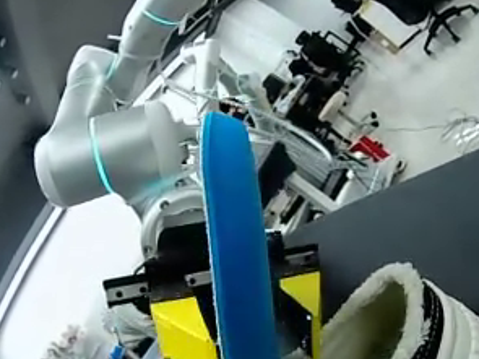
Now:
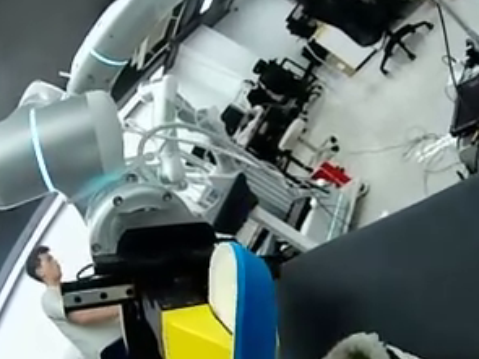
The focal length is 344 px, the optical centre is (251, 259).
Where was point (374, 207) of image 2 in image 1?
hidden
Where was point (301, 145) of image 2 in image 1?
[341, 118]
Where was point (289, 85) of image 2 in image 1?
[332, 58]
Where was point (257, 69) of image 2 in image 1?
[300, 40]
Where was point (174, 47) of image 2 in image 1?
[216, 14]
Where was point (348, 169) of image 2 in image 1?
[386, 145]
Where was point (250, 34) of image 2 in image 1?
[294, 6]
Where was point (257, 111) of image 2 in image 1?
[298, 80]
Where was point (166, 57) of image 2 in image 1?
[208, 23]
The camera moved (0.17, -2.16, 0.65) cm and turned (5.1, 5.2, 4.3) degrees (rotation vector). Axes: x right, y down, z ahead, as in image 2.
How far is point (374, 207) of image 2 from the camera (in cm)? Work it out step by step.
Same point in image 1: hidden, so can't triangulate
Depth by eye ≈ 181.0 cm
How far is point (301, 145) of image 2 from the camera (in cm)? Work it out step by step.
Same point in image 1: (341, 118)
Lens distortion: too large to triangulate
Depth by eye ≈ 318.3 cm
